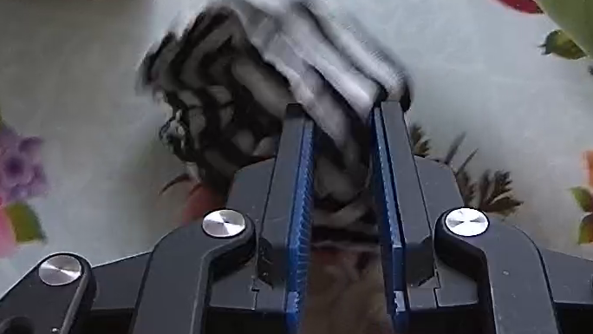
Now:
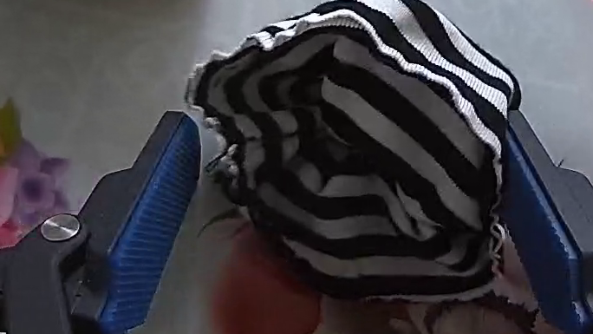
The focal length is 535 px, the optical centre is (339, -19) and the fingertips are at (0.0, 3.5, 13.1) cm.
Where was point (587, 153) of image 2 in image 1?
[487, 125]
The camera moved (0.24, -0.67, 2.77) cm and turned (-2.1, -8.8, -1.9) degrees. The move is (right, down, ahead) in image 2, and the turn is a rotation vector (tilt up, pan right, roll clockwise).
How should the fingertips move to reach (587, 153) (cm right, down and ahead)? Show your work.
In image 1: (487, 125)
Lens distortion: too large to triangulate
Estimated depth ≈ 15.8 cm
Right of the camera ≈ 8.3 cm
Down from the camera ≈ 5.7 cm
From the fingertips = (right, down, depth) − fingertips = (8.3, 5.7, 15.8) − (0.0, 3.5, 13.1) = (8.3, 2.2, 2.7) cm
If I closed now, would that point be between the fingertips? no
